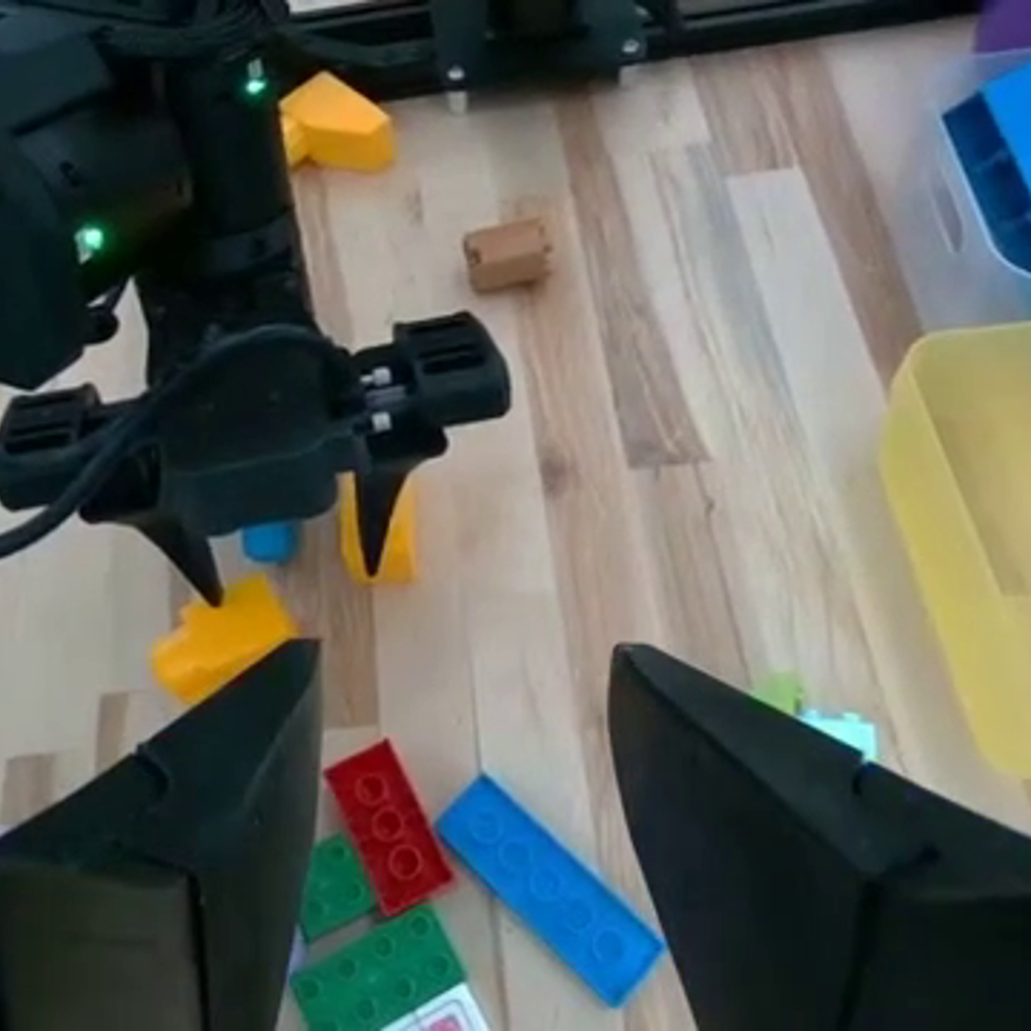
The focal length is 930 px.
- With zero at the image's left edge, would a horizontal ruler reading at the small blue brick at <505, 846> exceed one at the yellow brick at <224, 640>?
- Yes.
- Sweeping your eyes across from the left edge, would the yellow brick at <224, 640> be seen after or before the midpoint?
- Before.
